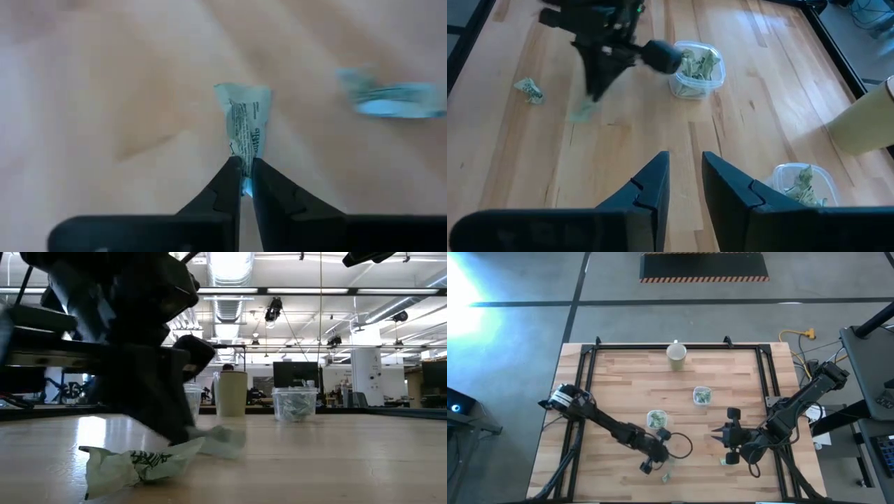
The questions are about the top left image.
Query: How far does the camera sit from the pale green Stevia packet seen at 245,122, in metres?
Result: 0.118 metres
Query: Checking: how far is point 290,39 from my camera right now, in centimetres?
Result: 14.0 centimetres
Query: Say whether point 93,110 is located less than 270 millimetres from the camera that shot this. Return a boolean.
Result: true
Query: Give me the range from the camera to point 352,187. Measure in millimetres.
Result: 107 millimetres
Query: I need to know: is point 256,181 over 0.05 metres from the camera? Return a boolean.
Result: true
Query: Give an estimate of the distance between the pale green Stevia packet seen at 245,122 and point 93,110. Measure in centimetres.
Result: 9.4 centimetres
